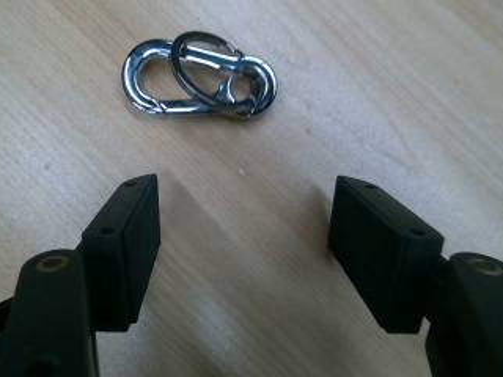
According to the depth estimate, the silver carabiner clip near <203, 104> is eleven centimetres from the camera.
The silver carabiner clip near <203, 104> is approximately three centimetres in width.
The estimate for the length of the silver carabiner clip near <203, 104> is five centimetres.
